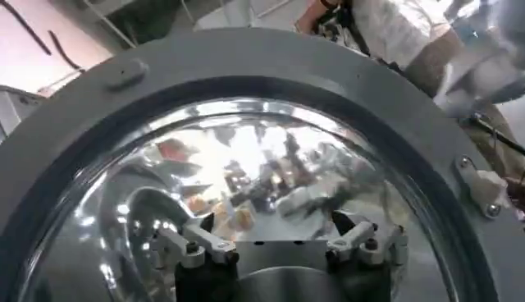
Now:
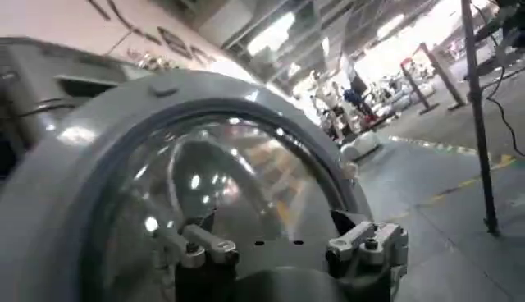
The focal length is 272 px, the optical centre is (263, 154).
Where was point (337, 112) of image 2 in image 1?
[273, 166]
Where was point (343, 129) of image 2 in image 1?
[279, 182]
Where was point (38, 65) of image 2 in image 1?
[13, 110]
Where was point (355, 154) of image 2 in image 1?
[288, 207]
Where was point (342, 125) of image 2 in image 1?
[278, 178]
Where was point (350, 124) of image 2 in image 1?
[285, 178]
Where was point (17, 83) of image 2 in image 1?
out of view
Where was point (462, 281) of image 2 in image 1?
out of view
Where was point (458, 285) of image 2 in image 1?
out of view
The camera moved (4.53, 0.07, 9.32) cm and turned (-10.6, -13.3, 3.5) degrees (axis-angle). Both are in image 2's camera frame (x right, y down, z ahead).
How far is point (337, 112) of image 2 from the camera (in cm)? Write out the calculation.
Same point in image 1: (273, 166)
Lens distortion: small
Corrected for the turn = (273, 166) rotated by (10.6, 13.3, -3.5) degrees = (338, 112)
Shift in x = 338 − 337 = 1 px, too small to triangulate
Estimated depth ≈ 387.1 cm
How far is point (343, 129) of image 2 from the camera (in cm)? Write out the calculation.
Same point in image 1: (279, 182)
Lens distortion: small
Corrected for the turn = (279, 182) rotated by (10.6, 13.3, -3.5) degrees = (345, 128)
Shift in x = 345 − 343 = 2 px, too small to triangulate
Estimated depth ≈ 404.0 cm
